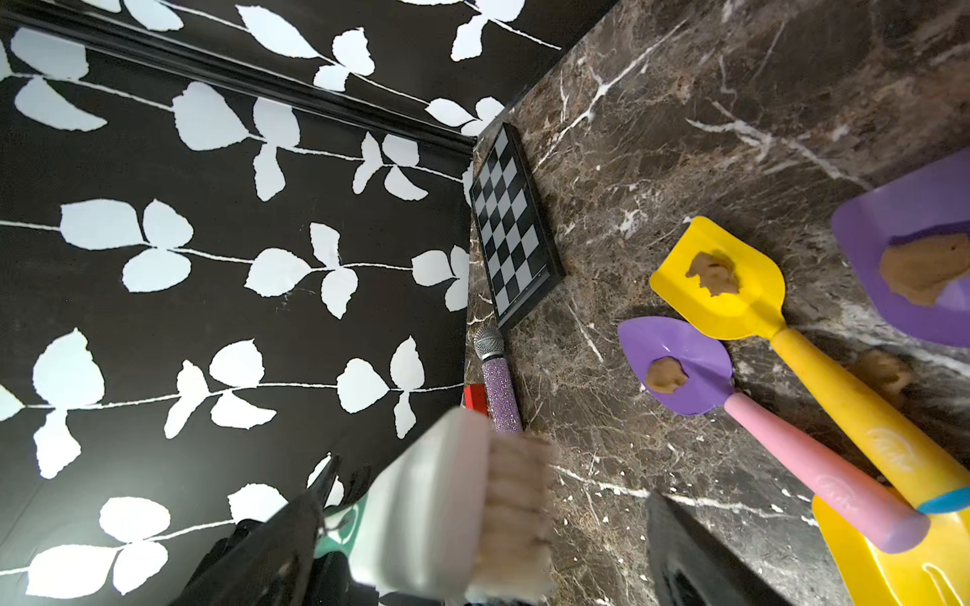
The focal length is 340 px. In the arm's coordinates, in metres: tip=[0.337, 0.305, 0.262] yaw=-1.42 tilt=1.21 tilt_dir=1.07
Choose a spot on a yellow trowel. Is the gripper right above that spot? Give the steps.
Yellow trowel: pixel (874, 434)
Spot straight below the gripper: (842, 437)
Gap right in the picture ~ 0.014 m
Gap up in the picture ~ 0.005 m
Picture right, in the arm's axes = (cos(yaw), sin(yaw)) = (cos(-1.42), sin(-1.42)) = (0.150, -0.989)
Picture up, in the arm's axes = (-sin(yaw), cos(yaw)) = (0.989, 0.150)
Move = gap right * picture right + gap up * picture up = 0.014 * (0.150, -0.989) + 0.005 * (0.989, 0.150) = (0.007, -0.013) m
Goal = tip + move = (0.337, 0.305) + (0.007, -0.013) = (0.344, 0.292) m
Length of the move = sqrt(0.007**2 + (-0.013)**2) = 0.015 m
Lined up (within 0.02 m)? 0.015 < 0.02, so yes
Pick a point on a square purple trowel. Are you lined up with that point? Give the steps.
Square purple trowel: pixel (874, 223)
Spot straight below the gripper: (842, 437)
Gap right in the picture ~ 0.021 m
Gap up in the picture ~ 0.110 m
Picture right, in the arm's axes = (cos(yaw), sin(yaw)) = (cos(-1.42), sin(-1.42)) = (0.150, -0.989)
Picture up, in the arm's axes = (-sin(yaw), cos(yaw)) = (0.989, 0.150)
Move = gap right * picture right + gap up * picture up = 0.021 * (0.150, -0.989) + 0.110 * (0.989, 0.150) = (0.112, -0.004) m
Goal = tip + move = (0.337, 0.305) + (0.112, -0.004) = (0.449, 0.301) m
Length of the move = sqrt(0.112**2 + (-0.004)**2) = 0.112 m
Lined up (within 0.02 m)? 0.112 >= 0.02, so no
